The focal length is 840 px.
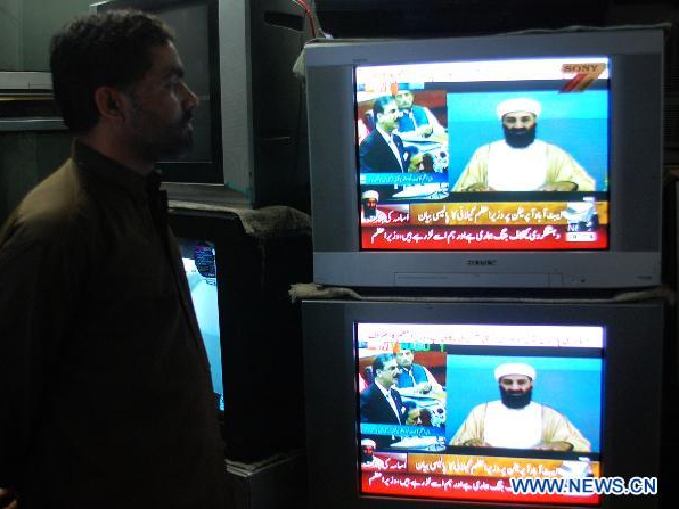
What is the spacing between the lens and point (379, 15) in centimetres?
189

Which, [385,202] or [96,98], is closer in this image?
[96,98]

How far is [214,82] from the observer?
203 centimetres

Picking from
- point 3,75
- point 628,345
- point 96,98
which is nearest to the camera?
point 96,98

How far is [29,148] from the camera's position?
2801mm

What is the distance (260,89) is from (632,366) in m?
1.05

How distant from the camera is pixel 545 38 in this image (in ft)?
5.73

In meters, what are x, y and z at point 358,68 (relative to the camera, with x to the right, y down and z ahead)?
(0.04, -0.40, 1.83)

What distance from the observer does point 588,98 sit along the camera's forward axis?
5.71 ft

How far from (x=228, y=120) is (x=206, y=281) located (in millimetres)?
410

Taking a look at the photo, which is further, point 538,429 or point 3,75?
point 3,75

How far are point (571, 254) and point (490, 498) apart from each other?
56 cm

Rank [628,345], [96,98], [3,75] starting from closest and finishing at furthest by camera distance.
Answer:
[96,98]
[628,345]
[3,75]

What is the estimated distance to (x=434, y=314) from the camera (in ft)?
6.00

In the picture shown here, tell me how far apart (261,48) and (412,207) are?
544 mm

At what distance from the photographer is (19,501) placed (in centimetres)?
146

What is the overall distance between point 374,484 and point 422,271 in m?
0.50

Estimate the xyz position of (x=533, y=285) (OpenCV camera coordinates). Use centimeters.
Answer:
(42, 7, 182)

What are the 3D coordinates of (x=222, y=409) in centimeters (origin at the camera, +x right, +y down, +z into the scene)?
(-30, 40, 215)

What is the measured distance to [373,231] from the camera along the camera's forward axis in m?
1.88

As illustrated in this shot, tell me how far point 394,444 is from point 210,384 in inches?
19.0

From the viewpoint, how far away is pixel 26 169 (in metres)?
2.82

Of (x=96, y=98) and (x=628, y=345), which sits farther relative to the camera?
(x=628, y=345)
